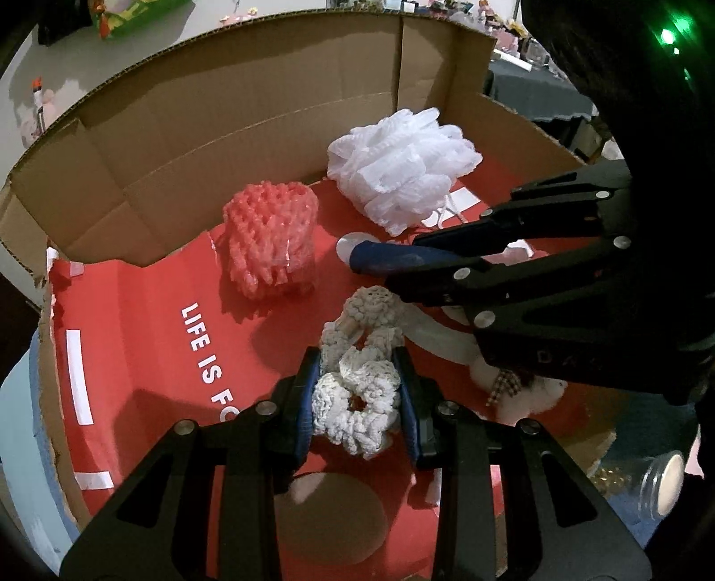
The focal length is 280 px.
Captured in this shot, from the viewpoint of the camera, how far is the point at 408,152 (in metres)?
0.144

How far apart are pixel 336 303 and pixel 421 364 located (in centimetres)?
5.8

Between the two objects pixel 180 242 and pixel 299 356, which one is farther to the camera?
pixel 180 242

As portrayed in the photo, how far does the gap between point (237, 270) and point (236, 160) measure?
0.085 m

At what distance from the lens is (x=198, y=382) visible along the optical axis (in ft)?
0.428

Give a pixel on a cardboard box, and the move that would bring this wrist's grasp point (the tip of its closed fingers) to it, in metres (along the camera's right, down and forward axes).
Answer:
(224, 112), offset (-0.077, -0.136, -0.005)

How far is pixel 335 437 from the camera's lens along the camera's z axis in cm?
9.3

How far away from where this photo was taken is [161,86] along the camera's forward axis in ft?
0.293

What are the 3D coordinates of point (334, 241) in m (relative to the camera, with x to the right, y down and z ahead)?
(-0.014, -0.029, 0.181)

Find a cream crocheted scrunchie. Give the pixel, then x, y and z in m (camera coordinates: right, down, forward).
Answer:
(355, 402), at (0.000, 0.044, 0.097)

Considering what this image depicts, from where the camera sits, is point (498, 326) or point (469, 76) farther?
point (469, 76)

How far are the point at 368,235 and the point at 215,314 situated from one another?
0.112 metres

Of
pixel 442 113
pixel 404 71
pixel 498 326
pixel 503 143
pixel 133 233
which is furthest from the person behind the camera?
pixel 442 113

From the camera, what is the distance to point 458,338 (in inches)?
5.78

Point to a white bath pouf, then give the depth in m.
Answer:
(402,166), 0.145 m

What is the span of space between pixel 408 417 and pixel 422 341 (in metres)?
0.070

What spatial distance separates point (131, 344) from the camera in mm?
123

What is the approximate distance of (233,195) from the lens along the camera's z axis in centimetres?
17.6

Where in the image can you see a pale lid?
[666,484]

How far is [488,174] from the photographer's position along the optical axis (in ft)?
0.691

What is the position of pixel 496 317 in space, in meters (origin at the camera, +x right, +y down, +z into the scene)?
(0.040, 0.009, 0.071)

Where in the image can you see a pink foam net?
(268,242)
